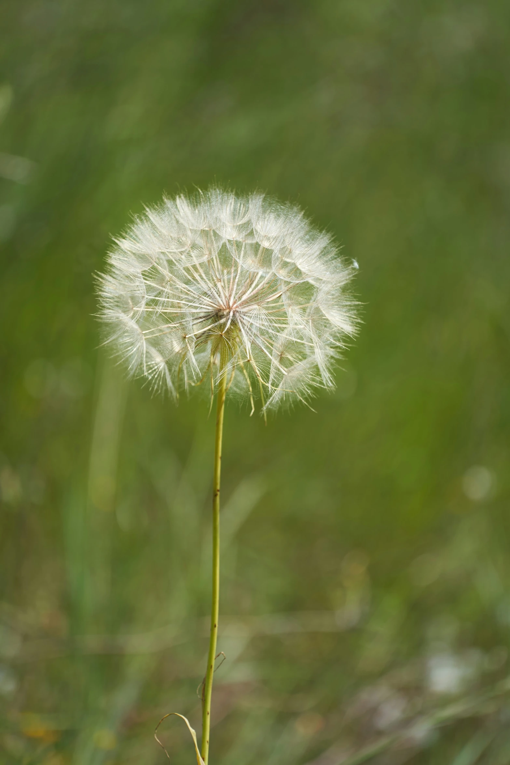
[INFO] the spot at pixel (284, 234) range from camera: 28.2 centimeters
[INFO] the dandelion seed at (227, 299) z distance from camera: 26.5 centimeters
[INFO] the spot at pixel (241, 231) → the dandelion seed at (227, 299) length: 3.1 centimeters
